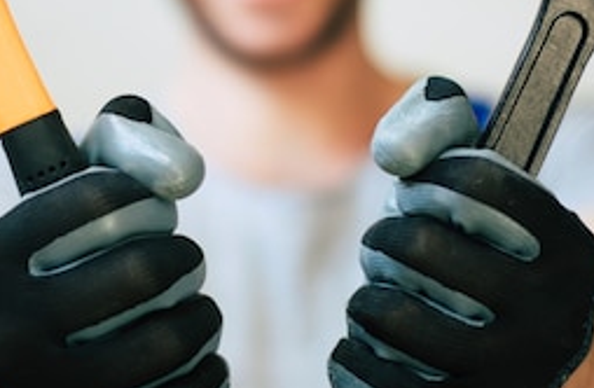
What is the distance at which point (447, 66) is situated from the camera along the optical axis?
1.24 metres

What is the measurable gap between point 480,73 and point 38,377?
0.75 meters

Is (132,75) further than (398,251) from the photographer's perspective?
Yes

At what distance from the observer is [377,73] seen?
4.00 feet

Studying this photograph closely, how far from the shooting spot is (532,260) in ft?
1.91

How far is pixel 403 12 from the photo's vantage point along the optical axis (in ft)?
4.03

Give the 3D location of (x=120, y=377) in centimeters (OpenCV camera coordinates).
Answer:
(-8, 8, 57)

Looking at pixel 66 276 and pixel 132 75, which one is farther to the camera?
pixel 132 75

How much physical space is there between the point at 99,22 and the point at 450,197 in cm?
73

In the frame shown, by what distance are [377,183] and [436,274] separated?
0.60 metres

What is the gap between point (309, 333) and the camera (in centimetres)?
115

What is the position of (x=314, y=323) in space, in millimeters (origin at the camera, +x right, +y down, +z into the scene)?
(16, 116, 1147)

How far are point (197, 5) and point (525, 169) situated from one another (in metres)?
0.63

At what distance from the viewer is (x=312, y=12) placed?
115cm

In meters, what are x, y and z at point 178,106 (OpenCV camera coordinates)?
(-0.11, -0.08, 1.21)

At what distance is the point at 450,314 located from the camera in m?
0.58

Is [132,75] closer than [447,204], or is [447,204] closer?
[447,204]

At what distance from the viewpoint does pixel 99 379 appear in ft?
1.88

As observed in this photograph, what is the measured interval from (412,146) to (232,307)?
619 millimetres

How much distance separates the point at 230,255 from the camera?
1158 mm
